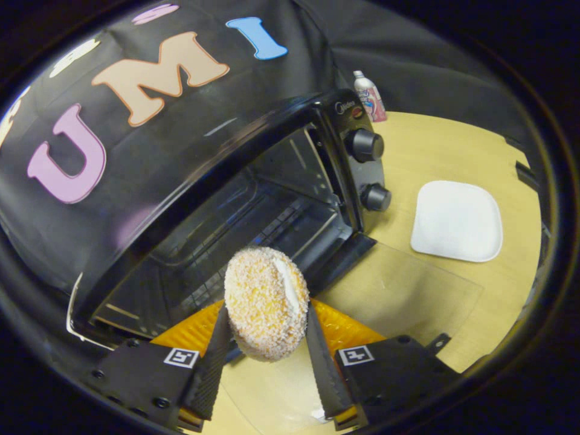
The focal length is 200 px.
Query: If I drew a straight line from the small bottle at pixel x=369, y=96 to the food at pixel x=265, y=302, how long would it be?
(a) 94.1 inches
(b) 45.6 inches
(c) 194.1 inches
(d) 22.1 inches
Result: d
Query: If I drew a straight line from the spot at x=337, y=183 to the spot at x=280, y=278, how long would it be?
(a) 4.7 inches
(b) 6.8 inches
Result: a
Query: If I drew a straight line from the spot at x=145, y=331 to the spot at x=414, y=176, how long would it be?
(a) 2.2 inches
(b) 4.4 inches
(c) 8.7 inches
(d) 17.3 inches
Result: d
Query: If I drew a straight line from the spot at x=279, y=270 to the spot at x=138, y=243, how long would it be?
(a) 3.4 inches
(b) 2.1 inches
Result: a
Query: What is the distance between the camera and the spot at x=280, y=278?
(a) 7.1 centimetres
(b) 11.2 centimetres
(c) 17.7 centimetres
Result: b
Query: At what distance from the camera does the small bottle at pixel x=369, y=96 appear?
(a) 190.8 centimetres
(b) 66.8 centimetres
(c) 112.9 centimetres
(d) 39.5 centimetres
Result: d
